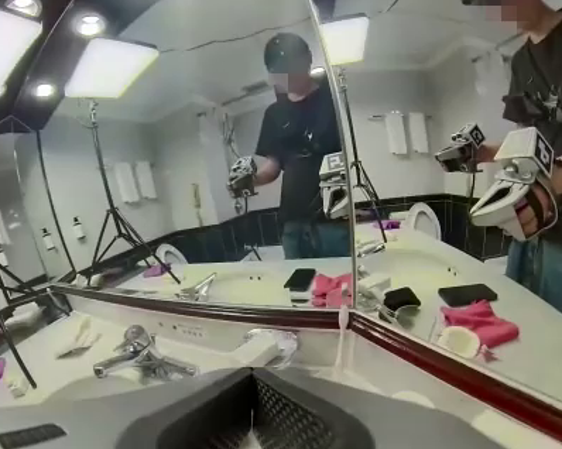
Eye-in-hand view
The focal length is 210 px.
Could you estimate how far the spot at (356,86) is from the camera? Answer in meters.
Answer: 1.827m
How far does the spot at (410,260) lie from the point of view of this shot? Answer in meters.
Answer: 0.765m
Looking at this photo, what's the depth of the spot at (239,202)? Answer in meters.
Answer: 2.407m
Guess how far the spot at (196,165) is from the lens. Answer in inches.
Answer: 75.8in
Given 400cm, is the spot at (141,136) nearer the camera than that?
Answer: Yep
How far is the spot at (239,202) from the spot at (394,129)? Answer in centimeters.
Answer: 173.7cm
